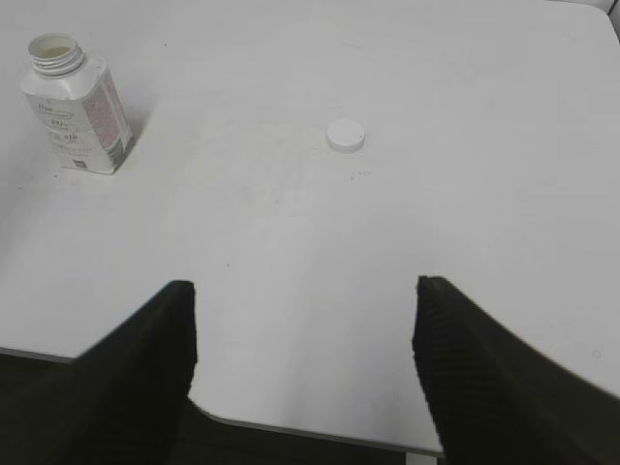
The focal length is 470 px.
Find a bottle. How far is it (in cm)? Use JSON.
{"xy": [70, 91], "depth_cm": 37.9}
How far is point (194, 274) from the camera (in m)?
0.390
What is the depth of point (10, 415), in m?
0.067
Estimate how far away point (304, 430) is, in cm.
32.0
